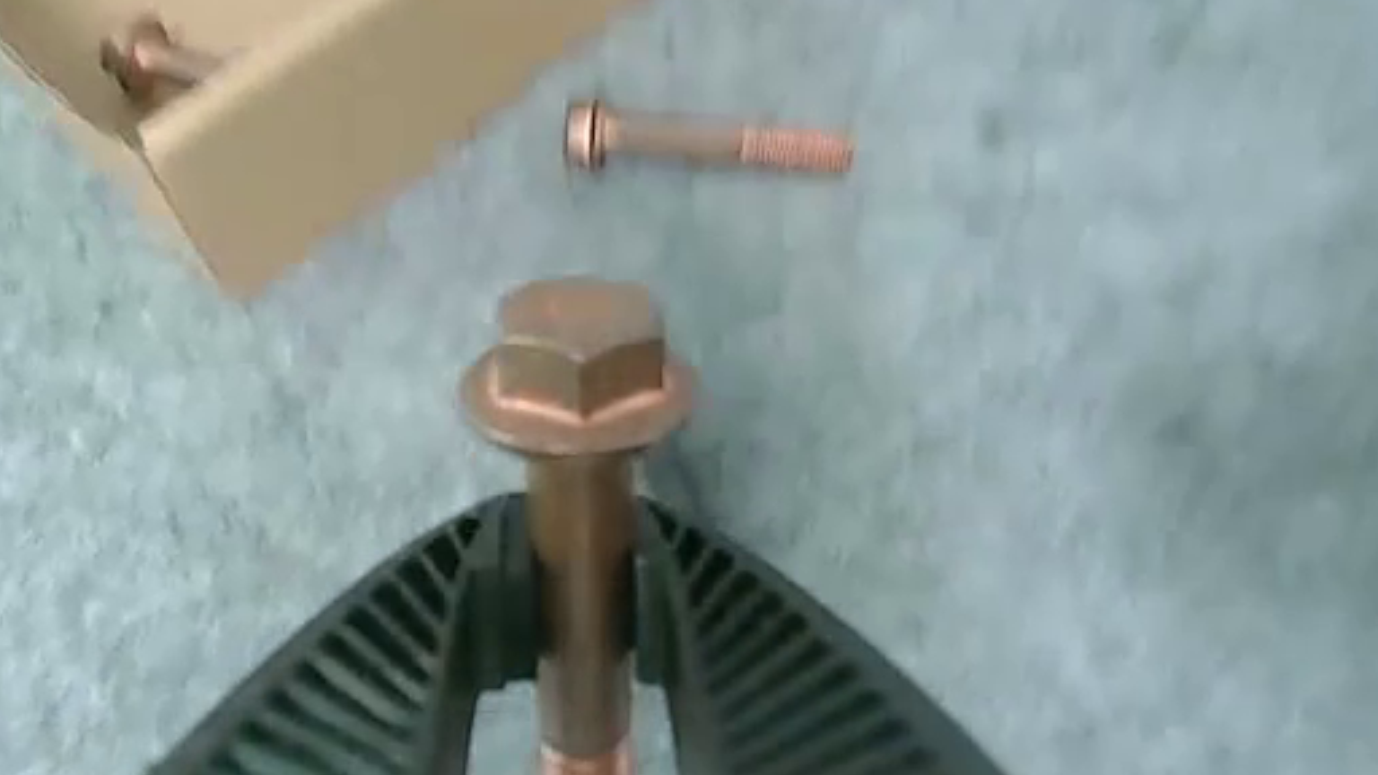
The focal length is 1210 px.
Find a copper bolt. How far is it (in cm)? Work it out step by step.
Position in the image: (598, 133)
Opposite edges: (566, 134), (848, 140)
Size in the image = sqrt((848 - 566)^2 + (140 - 134)^2) = 282 px
Real size: about 7.4 cm
Distance from the camera = focal length * real size / size in the image = 1210 * 7.4 / 282 = 31.8 cm
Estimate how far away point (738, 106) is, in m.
0.33
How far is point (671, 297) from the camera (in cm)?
30.5
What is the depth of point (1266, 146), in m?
0.33
